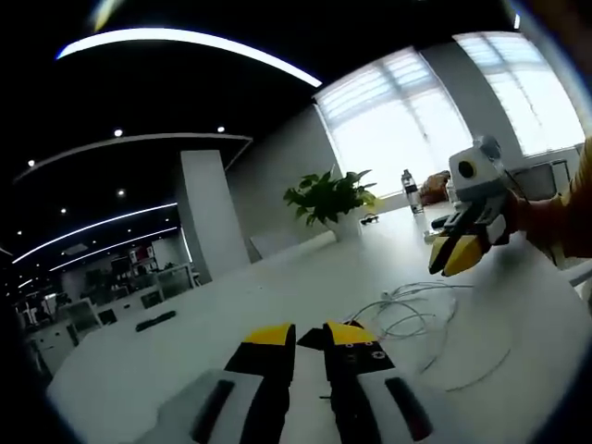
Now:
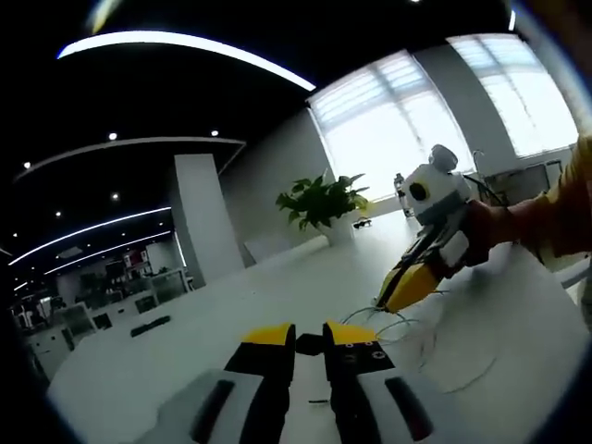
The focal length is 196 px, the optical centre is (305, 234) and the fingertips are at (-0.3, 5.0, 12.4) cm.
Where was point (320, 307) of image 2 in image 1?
[326, 304]
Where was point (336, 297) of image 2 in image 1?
[344, 292]
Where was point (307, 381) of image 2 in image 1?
[309, 379]
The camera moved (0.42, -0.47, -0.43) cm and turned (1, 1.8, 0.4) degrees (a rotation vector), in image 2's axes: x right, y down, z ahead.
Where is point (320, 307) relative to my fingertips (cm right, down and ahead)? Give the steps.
Same point in image 1: (326, 304)
Lens distortion: small
Corrected for the turn = (326, 304) rotated by (-1, -1.8, -0.4) degrees = (320, 308)
Disparity in y = 308 − 307 = 1 px, too small to triangulate
Depth ≈ 30.2 cm
Right of the camera ≈ 2.4 cm
Down from the camera ≈ 11.8 cm
Offset = (right, down, depth) − fingertips = (2.4, 11.8, 30.2) − (-0.3, 5.0, 12.4) = (2.7, 6.8, 17.8) cm
Between the fingers? no
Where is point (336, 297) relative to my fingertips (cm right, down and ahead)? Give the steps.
Same point in image 1: (344, 292)
Lens distortion: small
Corrected for the turn = (344, 292) rotated by (-1, -1.8, -0.4) degrees = (338, 295)
Disparity in x = 338 − 336 = 2 px, too small to triangulate
Depth ≈ 32.2 cm
Right of the camera ≈ 5.2 cm
Down from the camera ≈ 10.8 cm
Offset = (right, down, depth) − fingertips = (5.2, 10.8, 32.2) − (-0.3, 5.0, 12.4) = (5.5, 5.8, 19.8) cm
Between the fingers? no
